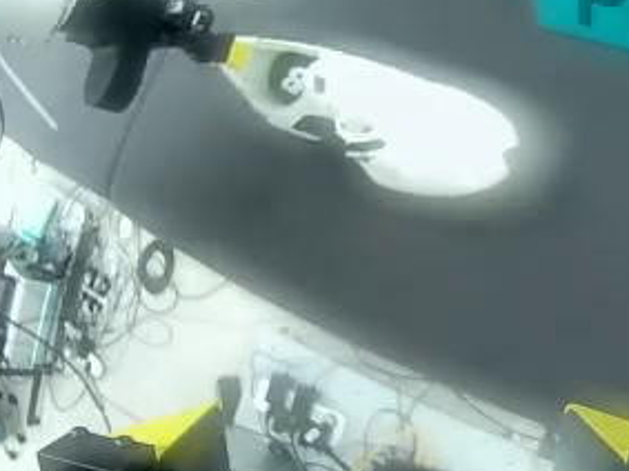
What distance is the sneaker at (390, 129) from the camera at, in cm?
39.8 centimetres
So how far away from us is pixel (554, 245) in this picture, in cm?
39.8 centimetres
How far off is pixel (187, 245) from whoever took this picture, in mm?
619 millimetres
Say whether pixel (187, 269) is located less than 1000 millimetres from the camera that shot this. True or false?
false
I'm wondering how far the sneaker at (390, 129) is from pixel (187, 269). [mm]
1371 millimetres
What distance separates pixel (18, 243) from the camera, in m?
2.043 metres
